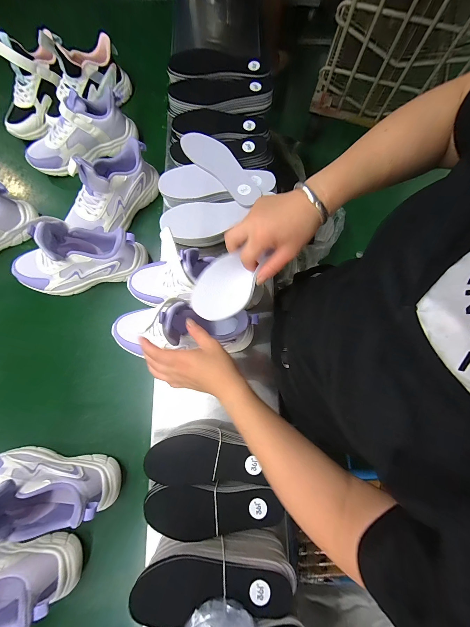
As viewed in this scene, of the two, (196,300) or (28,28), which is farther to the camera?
(28,28)

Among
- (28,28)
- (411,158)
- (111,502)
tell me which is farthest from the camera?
(28,28)

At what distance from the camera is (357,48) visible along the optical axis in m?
1.11

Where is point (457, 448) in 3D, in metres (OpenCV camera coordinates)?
(0.121, 0.073, 0.130)

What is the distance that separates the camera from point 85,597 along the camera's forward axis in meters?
0.40

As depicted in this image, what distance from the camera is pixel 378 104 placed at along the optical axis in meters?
1.29

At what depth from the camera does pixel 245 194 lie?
47.9cm

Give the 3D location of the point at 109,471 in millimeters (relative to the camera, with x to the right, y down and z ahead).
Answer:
(-219, 275, 419)

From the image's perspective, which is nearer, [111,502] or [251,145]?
[111,502]

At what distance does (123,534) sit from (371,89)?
195.6 cm

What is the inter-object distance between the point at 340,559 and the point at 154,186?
675 millimetres

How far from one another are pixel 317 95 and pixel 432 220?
1664 millimetres

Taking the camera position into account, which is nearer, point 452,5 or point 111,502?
point 111,502

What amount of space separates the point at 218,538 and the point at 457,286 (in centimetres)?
44.5

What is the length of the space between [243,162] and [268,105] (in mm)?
200

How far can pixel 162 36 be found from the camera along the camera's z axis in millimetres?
895

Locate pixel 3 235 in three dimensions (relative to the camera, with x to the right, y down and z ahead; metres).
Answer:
(-0.482, -0.163, 0.501)

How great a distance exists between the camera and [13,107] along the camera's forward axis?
0.56m

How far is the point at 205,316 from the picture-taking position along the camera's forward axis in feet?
1.07

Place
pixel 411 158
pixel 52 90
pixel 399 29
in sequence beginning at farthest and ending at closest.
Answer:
pixel 399 29 → pixel 52 90 → pixel 411 158

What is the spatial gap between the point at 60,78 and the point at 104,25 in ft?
1.91

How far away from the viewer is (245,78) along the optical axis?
58.0 centimetres

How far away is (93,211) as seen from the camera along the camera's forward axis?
49.2cm
